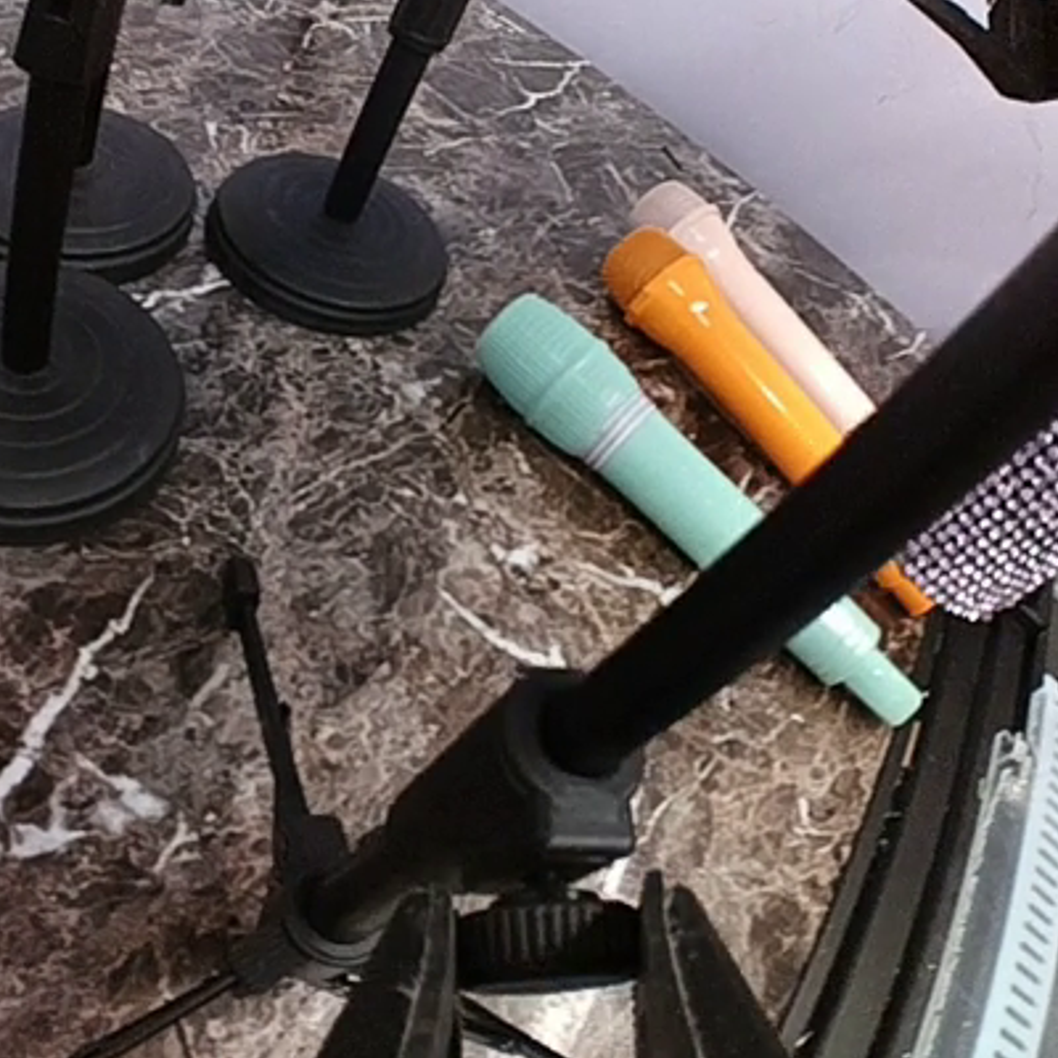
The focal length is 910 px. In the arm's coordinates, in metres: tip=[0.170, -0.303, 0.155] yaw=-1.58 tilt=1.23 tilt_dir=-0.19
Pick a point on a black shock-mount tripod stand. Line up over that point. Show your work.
Black shock-mount tripod stand: pixel (506, 826)
Spot straight below the gripper: (276, 1037)
Offset right in the image ~ -0.008 m (measured in the arm's xy plane; from this camera angle, the point appears right of the landing spot)
Offset up in the image ~ 0.010 m
Image right, in the arm's axes = (cos(yaw), sin(yaw)) = (cos(-1.58), sin(-1.58)) = (-0.009, -1.000)
Image up, in the arm's axes = (-sin(yaw), cos(yaw)) = (1.000, -0.009)
Move = offset right * image right + offset up * image up = -0.008 * (-0.009, -1.000) + 0.010 * (1.000, -0.009) = (0.010, 0.008) m
Goal = tip + move = (0.170, -0.303) + (0.010, 0.008) = (0.180, -0.295) m
Length of the move = sqrt(0.010**2 + 0.008**2) = 0.013 m
Lined up to begin with (within 0.02 m)? 0.013 < 0.02, so yes
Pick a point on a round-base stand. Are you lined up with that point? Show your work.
Round-base stand: pixel (371, 273)
Spot straight below the gripper: (276, 1037)
Offset right in the image ~ -0.012 m (measured in the arm's xy plane; from this camera angle, the point appears right of the landing spot)
Offset up in the image ~ 0.281 m
Image right, in the arm's axes = (cos(yaw), sin(yaw)) = (cos(-1.58), sin(-1.58)) = (-0.009, -1.000)
Image up, in the arm's axes = (-sin(yaw), cos(yaw)) = (1.000, -0.009)
Move = offset right * image right + offset up * image up = -0.012 * (-0.009, -1.000) + 0.281 * (1.000, -0.009) = (0.281, 0.009) m
Goal = tip + move = (0.170, -0.303) + (0.281, 0.009) = (0.451, -0.294) m
Length of the move = sqrt(0.281**2 + 0.009**2) = 0.281 m
Lined up (within 0.02 m)? 0.281 >= 0.02, so no
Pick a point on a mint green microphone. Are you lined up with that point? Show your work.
Mint green microphone: pixel (546, 363)
Spot straight below the gripper: (276, 1037)
Offset right in the image ~ 0.059 m
Offset up in the image ~ 0.240 m
Image right, in the arm's axes = (cos(yaw), sin(yaw)) = (cos(-1.58), sin(-1.58)) = (-0.009, -1.000)
Image up, in the arm's axes = (-sin(yaw), cos(yaw)) = (1.000, -0.009)
Move = offset right * image right + offset up * image up = 0.059 * (-0.009, -1.000) + 0.240 * (1.000, -0.009) = (0.239, -0.061) m
Goal = tip + move = (0.170, -0.303) + (0.239, -0.061) = (0.409, -0.364) m
Length of the move = sqrt(0.239**2 + (-0.061)**2) = 0.247 m
Lined up (within 0.02 m)? 0.247 >= 0.02, so no
